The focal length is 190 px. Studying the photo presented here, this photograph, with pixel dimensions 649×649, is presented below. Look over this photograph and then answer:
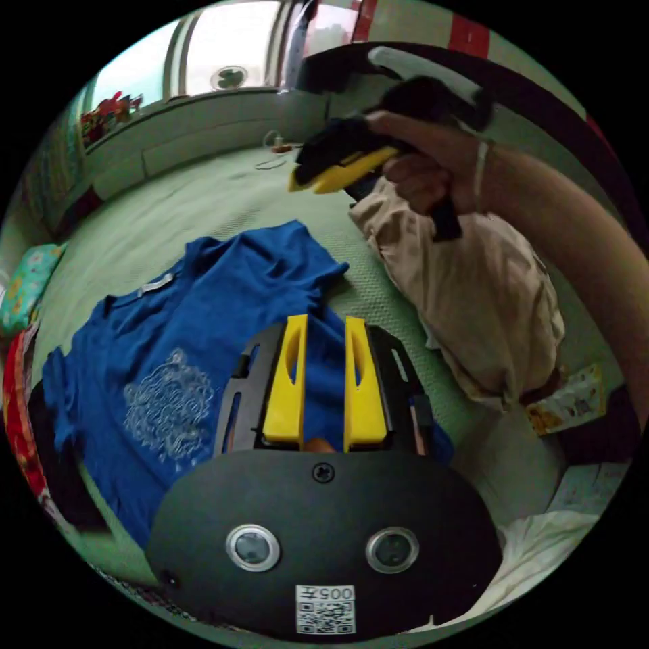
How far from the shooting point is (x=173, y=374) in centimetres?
22.4

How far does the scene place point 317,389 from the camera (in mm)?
249

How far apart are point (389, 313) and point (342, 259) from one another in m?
0.145

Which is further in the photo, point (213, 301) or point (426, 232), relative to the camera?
point (213, 301)

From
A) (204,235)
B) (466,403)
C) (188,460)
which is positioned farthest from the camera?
(204,235)

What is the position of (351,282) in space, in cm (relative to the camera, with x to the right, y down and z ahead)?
(4.3, -8.5, 34.0)

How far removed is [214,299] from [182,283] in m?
0.098

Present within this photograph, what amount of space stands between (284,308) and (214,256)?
0.684 ft

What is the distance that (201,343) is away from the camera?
251 mm

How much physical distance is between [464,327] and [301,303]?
0.786ft

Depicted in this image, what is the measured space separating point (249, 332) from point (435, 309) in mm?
265

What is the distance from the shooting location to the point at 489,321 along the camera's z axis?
0.595 feet

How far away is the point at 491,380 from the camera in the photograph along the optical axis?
7.67 inches

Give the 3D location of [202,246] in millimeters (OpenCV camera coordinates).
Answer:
(-265, -175, 325)

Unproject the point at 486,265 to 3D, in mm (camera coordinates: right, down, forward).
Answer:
(201, -81, 181)

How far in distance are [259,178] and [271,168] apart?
0.163 m

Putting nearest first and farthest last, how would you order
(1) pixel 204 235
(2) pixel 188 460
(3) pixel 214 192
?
(2) pixel 188 460
(1) pixel 204 235
(3) pixel 214 192

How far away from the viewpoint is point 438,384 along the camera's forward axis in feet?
0.883

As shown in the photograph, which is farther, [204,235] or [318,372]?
[204,235]

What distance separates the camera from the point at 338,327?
29.1cm

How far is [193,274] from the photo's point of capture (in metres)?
0.311

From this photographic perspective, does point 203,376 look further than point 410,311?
No

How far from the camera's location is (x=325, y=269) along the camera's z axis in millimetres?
346
